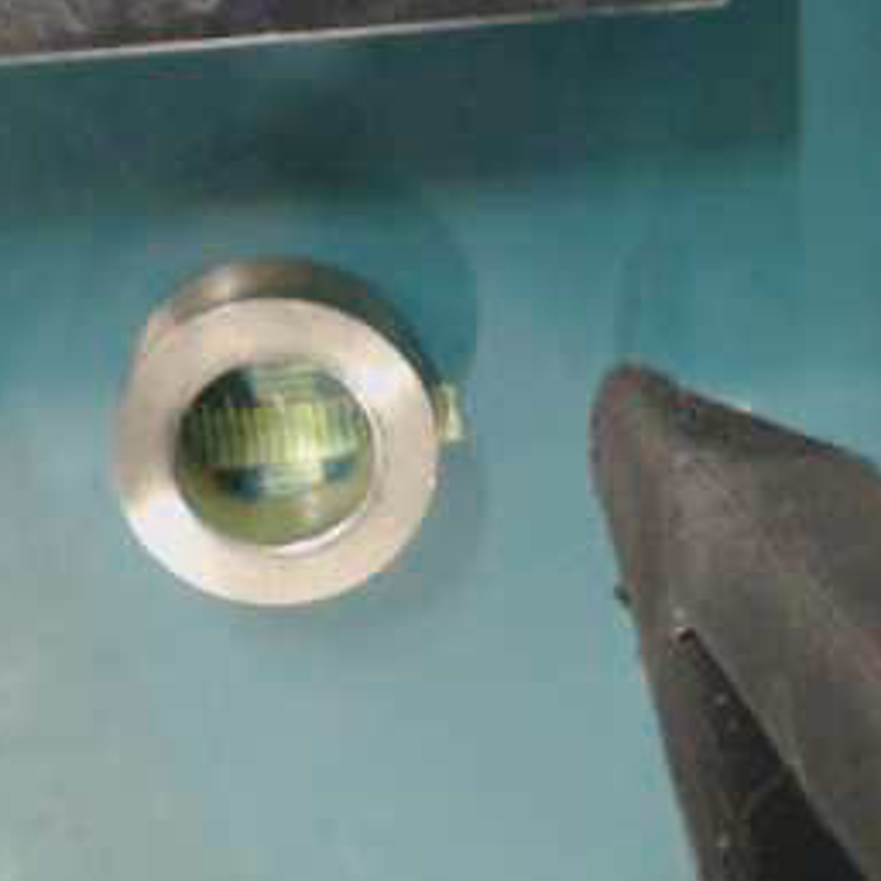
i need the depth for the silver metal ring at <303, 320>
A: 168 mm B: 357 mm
A
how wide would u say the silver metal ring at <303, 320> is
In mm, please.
25 mm
